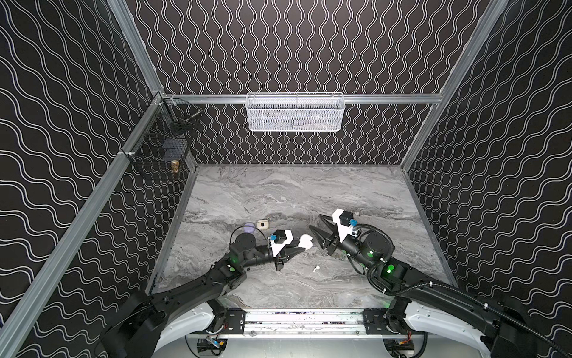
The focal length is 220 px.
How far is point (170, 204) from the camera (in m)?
1.05
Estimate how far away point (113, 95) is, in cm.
70.0
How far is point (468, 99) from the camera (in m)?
0.83
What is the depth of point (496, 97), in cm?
71.4
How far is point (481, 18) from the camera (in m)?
0.74
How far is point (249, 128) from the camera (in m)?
0.94
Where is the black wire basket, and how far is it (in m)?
(160, 152), 0.955 m
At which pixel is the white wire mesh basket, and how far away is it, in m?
(265, 111), 1.039 m
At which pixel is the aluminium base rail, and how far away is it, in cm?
(339, 324), 76.4 cm
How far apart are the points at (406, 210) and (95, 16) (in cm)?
132.1
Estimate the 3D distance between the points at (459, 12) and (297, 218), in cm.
93.4
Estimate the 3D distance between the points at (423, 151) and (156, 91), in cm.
125.0
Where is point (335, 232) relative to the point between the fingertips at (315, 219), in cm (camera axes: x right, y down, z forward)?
4.9, 2.7, -6.6
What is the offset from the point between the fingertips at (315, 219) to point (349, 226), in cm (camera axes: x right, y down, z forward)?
7.8, 0.2, -10.9
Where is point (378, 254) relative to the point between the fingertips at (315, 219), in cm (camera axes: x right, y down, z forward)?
13.3, 6.1, -15.9
